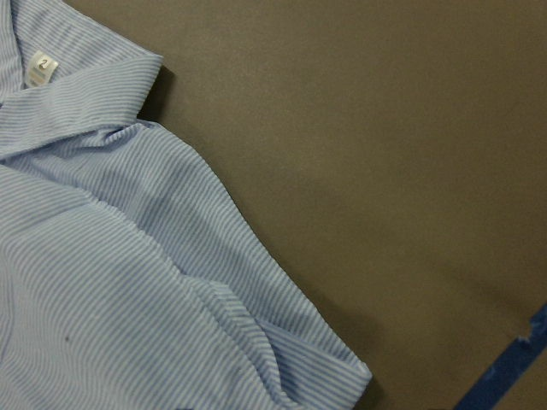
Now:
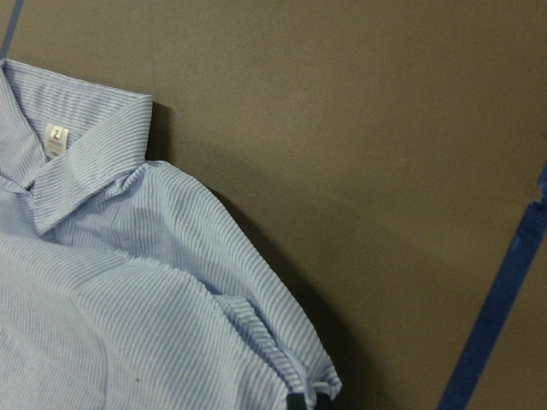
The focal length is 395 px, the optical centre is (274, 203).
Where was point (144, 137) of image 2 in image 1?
[141, 96]
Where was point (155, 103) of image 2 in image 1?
[163, 66]
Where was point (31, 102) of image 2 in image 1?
[27, 23]
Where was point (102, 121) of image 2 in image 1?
[100, 66]
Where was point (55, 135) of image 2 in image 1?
[42, 64]
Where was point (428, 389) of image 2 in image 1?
out of view
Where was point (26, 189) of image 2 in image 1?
out of view
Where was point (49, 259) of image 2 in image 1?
out of view
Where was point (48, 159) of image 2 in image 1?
[25, 86]
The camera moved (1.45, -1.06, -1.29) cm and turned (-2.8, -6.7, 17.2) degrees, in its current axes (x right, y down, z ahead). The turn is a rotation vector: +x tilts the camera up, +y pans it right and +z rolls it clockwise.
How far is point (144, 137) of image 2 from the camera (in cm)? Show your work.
Match in image 1: (141, 96)
Lens distortion: small
With the camera's turn undone = (141, 96) rotated by (2.8, 6.7, -17.2) degrees = (161, 116)
Parallax in y = 116 - 137 = -21 px
Pixels from centre = 116 - 203 = -87 px
Depth = (focal length · move down - pixels from centre · move ahead) / parallax = (395 · (-1.06) - (-87) · (-1.29)) / (-21) = (-418.7 - 112.23) / (-21) = -530.93 / (-21) = 25.3 cm
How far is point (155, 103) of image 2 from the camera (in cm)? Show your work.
Match in image 1: (163, 66)
Lens distortion: small
With the camera's turn undone = (163, 66) rotated by (2.8, 6.7, -17.2) degrees = (172, 81)
Parallax in y = 81 - 103 = -22 px
Pixels from centre = 81 - 203 = -122 px
Depth = (focal length · move down - pixels from centre · move ahead) / parallax = (395 · (-1.06) - (-122) · (-1.29)) / (-22) = (-418.7 - 157.38) / (-22) = -576.08 / (-22) = 26.2 cm
